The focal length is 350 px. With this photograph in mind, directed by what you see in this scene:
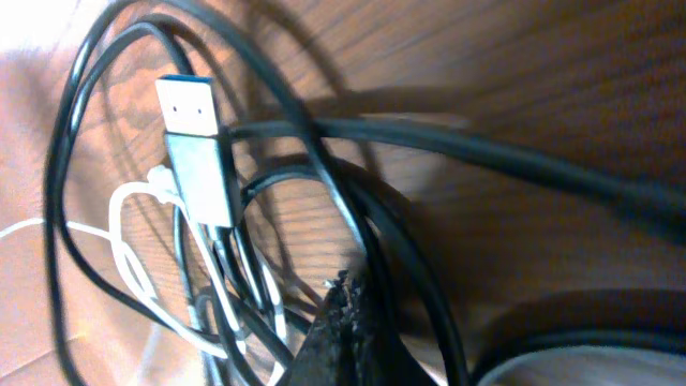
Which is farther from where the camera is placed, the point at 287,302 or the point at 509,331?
the point at 287,302

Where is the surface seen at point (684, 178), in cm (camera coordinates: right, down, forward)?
(4.5, -0.2, 4.5)

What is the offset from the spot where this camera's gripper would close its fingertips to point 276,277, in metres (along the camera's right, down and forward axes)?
(-0.023, -0.004, 0.031)

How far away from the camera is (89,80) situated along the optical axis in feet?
0.582

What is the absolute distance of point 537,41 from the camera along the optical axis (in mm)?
50

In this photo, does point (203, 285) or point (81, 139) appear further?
point (81, 139)

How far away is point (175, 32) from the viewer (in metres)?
0.112

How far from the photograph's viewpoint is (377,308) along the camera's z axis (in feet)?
0.284

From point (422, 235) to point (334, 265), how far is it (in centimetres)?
3.4

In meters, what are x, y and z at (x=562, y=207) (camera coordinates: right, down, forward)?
(0.036, 0.003, 0.055)

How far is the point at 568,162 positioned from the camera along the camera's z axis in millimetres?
53

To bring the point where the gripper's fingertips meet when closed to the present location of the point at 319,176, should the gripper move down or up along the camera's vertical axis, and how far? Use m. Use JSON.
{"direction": "up", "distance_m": 0.039}

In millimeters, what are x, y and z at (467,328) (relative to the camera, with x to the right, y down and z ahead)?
(28, 30, 76)

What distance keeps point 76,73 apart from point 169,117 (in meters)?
0.135

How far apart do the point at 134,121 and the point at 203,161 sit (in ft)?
0.293

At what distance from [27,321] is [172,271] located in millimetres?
725

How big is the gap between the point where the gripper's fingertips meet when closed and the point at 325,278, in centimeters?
1.5

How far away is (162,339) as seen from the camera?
272 mm

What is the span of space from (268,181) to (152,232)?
129 millimetres

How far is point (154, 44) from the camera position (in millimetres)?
123

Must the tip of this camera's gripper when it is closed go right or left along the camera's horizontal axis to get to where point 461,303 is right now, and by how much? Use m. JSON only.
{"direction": "right", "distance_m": 0.027}

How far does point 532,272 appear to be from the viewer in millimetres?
62

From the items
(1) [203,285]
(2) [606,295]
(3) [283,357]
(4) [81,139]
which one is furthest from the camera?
(4) [81,139]

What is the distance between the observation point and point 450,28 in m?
0.057

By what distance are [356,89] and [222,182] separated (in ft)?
0.160

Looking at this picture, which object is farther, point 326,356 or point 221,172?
point 221,172

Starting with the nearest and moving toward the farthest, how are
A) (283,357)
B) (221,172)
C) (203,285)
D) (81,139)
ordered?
(221,172) < (283,357) < (203,285) < (81,139)
